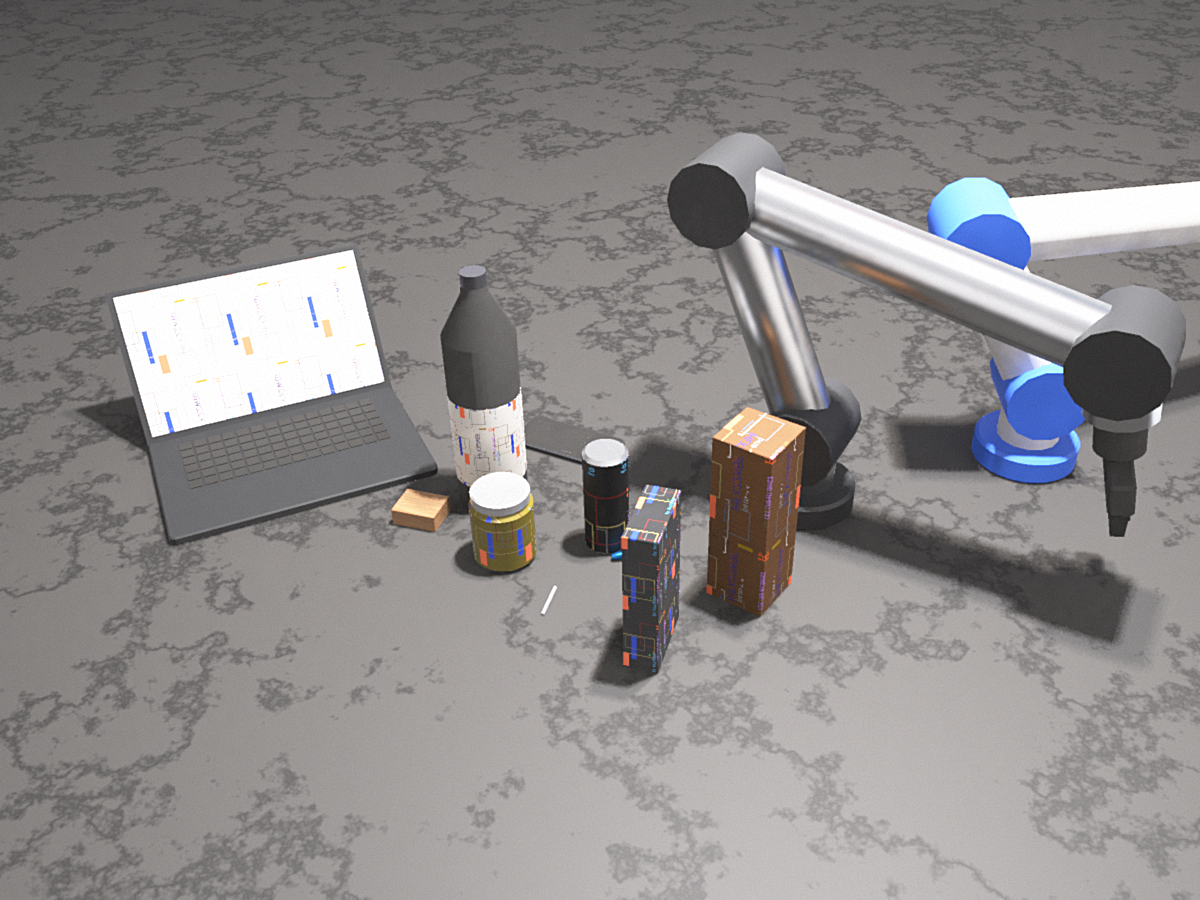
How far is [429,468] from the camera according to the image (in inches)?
58.29

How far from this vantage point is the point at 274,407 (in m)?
1.596

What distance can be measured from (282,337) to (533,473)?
41.5 cm

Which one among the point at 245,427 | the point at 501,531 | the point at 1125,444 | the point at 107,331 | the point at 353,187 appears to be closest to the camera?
the point at 1125,444

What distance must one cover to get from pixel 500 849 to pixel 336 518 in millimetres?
539

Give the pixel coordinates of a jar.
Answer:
[502,522]

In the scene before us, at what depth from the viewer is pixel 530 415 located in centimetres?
160.1

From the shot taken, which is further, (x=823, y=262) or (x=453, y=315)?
(x=453, y=315)

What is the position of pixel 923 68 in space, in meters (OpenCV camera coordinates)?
(0.816, -0.962, 2.882)

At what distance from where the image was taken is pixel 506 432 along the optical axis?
1356mm

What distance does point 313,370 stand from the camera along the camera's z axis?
5.281ft

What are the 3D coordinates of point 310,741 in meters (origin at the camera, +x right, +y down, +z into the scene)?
(-0.285, 0.287, 1.125)

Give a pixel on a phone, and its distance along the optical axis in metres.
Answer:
(560, 438), 1.537 metres

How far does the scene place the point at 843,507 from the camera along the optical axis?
4.499ft

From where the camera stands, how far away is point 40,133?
263.6 centimetres

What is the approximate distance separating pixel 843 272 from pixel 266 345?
0.816 metres

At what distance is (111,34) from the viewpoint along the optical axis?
3343mm

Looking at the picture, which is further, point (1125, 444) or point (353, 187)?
point (353, 187)

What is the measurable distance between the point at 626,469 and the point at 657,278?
72.7cm
